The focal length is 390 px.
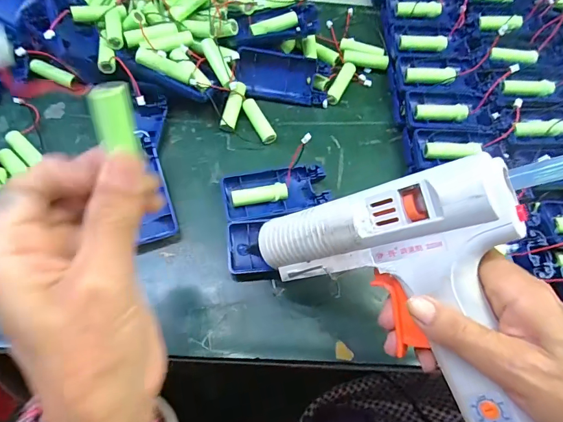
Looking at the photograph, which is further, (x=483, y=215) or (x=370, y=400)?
(x=370, y=400)

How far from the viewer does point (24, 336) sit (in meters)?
0.152

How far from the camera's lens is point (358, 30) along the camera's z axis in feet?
1.527

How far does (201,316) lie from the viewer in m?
0.313

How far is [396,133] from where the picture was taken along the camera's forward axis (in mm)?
400

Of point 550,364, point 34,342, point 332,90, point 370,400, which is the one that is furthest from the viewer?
point 370,400

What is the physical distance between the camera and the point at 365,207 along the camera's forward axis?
0.810 feet

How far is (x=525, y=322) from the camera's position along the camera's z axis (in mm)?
200

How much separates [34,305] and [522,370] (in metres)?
0.219

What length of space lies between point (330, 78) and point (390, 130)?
8.3 centimetres

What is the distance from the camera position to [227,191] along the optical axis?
0.346m

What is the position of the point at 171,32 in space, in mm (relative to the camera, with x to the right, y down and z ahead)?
(-104, -169, 370)

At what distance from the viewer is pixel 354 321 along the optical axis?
0.319 meters

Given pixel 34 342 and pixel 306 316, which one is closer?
pixel 34 342

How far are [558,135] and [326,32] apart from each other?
0.265 metres

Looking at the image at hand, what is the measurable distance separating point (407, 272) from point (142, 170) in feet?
0.527

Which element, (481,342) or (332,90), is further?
(332,90)

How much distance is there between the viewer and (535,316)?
0.651 feet

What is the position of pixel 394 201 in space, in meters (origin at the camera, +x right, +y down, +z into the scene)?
(0.067, -0.006, 0.235)

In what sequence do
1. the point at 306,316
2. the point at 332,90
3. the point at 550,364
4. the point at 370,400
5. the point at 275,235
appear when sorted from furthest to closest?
the point at 370,400 → the point at 332,90 → the point at 306,316 → the point at 275,235 → the point at 550,364

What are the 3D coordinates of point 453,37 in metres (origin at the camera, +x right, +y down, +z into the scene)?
(0.187, -0.189, 0.429)

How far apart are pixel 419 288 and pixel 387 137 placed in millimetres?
207

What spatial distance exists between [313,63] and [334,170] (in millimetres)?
117
